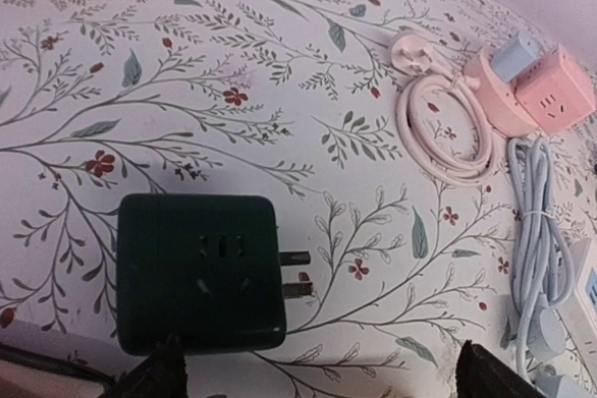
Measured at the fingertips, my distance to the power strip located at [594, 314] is 27.5cm.
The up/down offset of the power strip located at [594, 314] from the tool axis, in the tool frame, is 10.5cm down.
